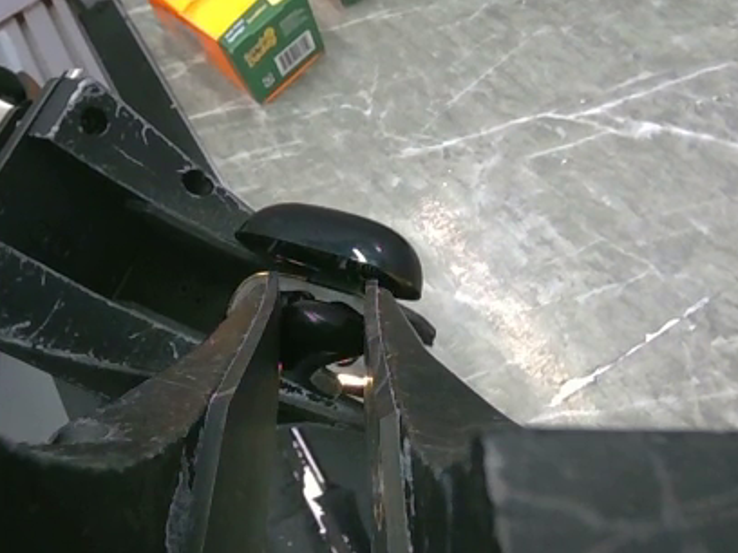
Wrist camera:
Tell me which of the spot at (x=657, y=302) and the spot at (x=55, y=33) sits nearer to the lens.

the spot at (x=657, y=302)

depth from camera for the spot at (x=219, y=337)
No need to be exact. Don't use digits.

eleven centimetres

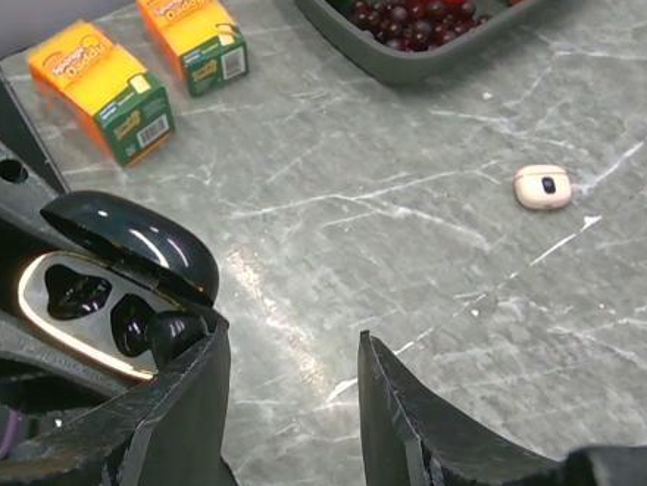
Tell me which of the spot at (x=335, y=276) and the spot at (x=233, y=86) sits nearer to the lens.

the spot at (x=335, y=276)

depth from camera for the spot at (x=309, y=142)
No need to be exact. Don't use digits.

sixty-one centimetres

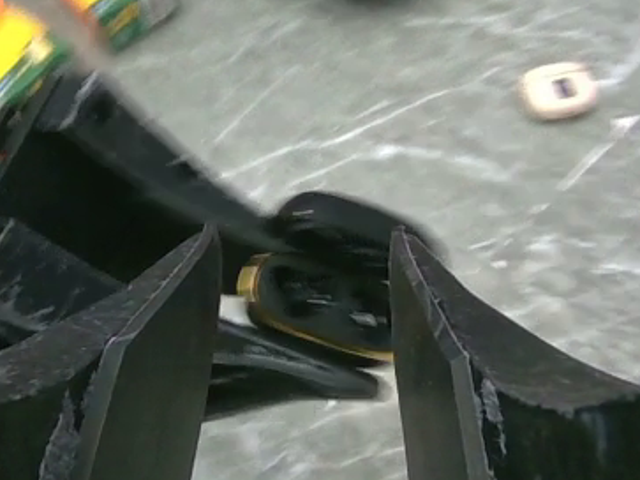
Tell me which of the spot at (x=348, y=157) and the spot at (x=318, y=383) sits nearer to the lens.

the spot at (x=318, y=383)

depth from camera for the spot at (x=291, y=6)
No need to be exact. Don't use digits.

sixty centimetres

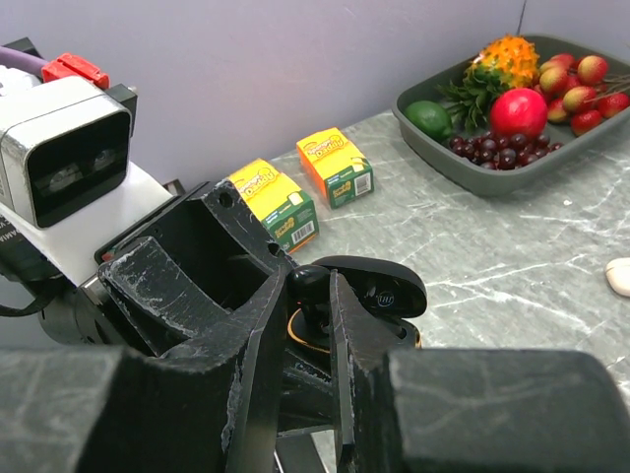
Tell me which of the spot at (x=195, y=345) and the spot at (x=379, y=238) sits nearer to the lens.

the spot at (x=195, y=345)

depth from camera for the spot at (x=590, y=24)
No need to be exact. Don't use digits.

sixty-five centimetres

